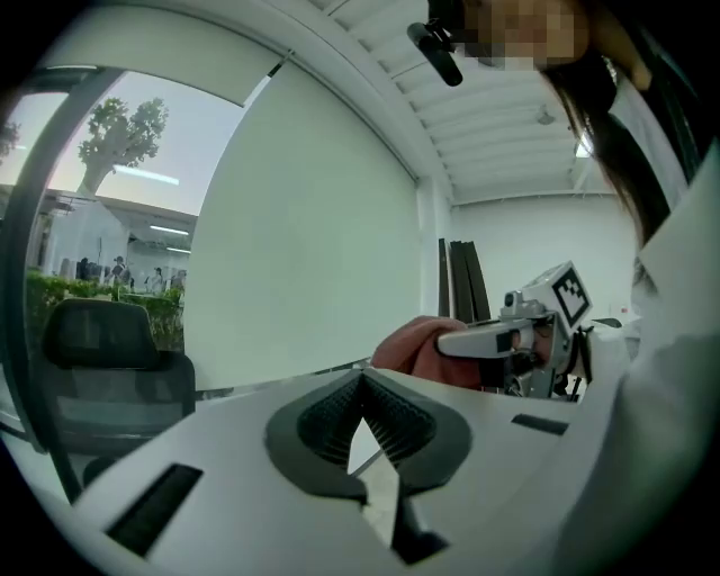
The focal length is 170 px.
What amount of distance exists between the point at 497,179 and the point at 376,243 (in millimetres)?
2336

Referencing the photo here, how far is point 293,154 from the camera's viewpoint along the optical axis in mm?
663

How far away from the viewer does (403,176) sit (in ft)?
4.91

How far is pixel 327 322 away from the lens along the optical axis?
825 millimetres

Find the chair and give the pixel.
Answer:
(101, 366)

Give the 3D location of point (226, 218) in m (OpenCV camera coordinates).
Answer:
(-0.471, -0.242, 0.492)

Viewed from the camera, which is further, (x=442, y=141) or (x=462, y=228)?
(x=462, y=228)

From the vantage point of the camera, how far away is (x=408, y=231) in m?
1.51

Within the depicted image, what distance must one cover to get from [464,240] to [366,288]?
82.45 inches

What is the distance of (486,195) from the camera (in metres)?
2.01

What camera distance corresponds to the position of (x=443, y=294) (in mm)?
1599

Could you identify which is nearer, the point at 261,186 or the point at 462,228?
the point at 261,186

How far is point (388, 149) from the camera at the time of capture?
132.2cm

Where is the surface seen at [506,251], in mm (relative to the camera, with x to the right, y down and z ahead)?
(2076, -497, 1920)

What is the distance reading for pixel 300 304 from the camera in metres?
0.72

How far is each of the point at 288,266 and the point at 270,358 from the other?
385 millimetres

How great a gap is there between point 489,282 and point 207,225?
2830 mm

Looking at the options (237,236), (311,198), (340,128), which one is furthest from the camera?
(340,128)
